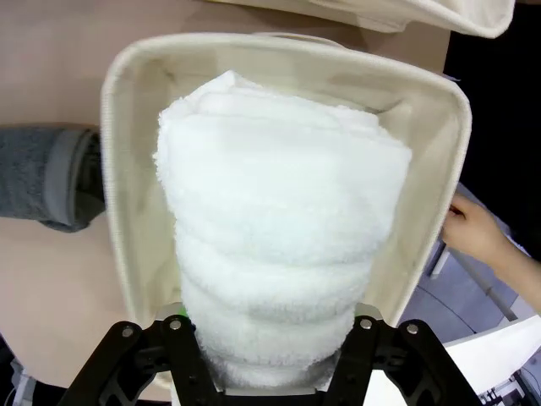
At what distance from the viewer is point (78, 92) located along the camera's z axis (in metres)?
0.22

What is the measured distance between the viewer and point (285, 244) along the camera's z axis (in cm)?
7.7

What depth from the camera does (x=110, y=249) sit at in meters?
0.29

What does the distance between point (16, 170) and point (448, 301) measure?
2.21m

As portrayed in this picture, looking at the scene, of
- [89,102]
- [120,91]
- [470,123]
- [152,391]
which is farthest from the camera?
[152,391]

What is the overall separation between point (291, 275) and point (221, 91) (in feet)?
0.18

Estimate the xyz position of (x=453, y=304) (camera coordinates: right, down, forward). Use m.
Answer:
(1.266, 0.668, 1.790)

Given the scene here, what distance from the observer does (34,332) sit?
1.093ft

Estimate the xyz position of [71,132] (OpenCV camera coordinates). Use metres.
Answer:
(-0.159, -0.061, 0.202)

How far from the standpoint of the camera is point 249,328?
0.09m

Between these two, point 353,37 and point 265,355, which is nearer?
point 265,355

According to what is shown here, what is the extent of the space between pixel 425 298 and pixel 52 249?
6.391 ft

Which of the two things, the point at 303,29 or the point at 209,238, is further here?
the point at 303,29

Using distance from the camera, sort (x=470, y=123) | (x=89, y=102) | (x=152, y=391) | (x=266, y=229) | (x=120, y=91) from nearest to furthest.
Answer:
(x=266, y=229), (x=120, y=91), (x=470, y=123), (x=89, y=102), (x=152, y=391)

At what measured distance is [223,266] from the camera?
0.270 ft

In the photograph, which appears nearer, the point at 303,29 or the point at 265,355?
the point at 265,355

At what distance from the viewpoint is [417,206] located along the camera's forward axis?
23.0 centimetres

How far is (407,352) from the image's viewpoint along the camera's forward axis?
0.09 meters

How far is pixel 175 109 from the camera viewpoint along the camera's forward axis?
8.3 centimetres

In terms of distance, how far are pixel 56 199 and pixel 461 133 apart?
0.29m

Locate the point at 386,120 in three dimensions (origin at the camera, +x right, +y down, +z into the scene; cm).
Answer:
(10.4, -8.0, 25.5)

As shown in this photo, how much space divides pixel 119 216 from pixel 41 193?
3.62 inches

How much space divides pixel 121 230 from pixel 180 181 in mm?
104
